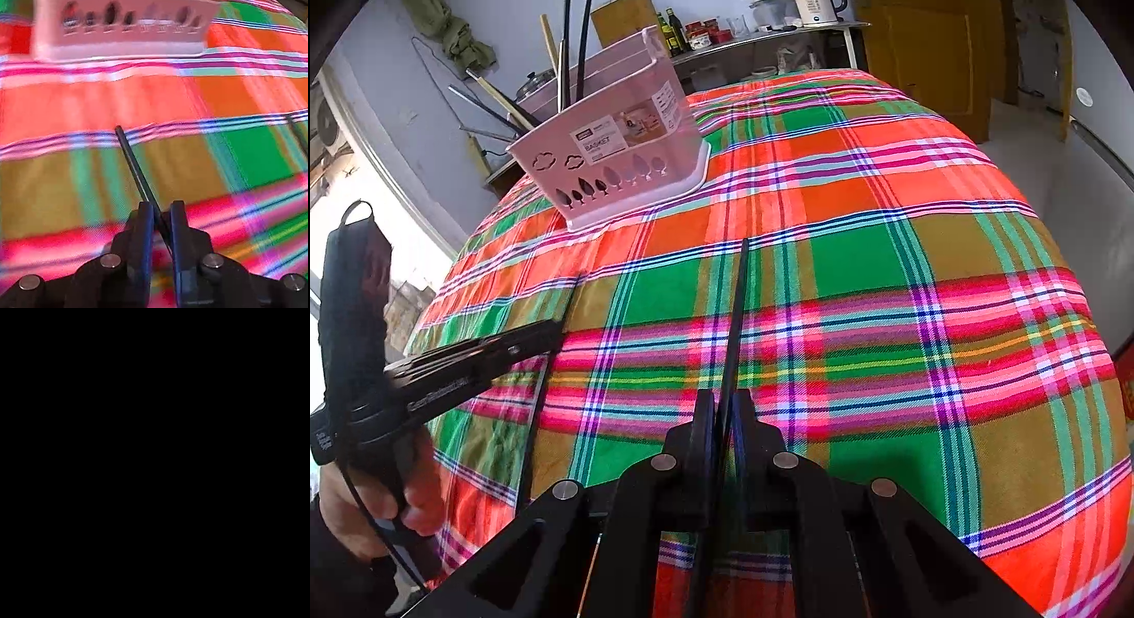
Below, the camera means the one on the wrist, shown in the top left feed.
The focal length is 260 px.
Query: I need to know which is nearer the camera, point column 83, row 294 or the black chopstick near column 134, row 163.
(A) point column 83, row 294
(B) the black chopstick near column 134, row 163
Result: A
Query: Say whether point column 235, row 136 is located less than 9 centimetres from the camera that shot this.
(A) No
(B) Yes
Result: A
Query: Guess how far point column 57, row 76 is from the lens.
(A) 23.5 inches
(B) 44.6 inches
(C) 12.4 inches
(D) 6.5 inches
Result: D
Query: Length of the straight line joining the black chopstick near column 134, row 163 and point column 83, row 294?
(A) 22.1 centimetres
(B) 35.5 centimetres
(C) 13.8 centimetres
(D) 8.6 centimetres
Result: D
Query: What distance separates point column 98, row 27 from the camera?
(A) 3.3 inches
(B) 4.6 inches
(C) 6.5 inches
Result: C
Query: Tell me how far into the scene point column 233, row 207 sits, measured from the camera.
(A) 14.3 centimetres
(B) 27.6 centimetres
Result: A
